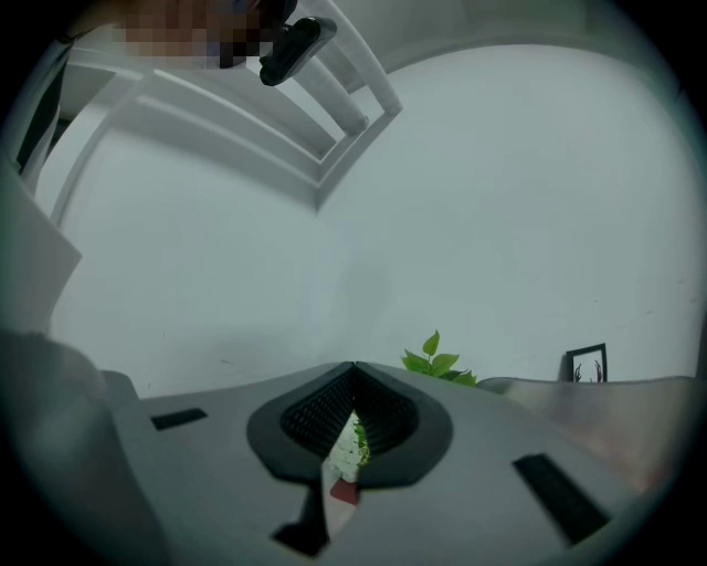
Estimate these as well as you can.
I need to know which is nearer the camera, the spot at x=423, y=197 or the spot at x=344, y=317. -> The spot at x=423, y=197.
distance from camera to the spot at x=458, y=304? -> 39.1cm.
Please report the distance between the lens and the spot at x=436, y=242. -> 43.8cm.
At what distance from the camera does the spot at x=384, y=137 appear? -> 56.5cm.
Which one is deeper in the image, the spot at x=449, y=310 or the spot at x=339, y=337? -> The spot at x=339, y=337.
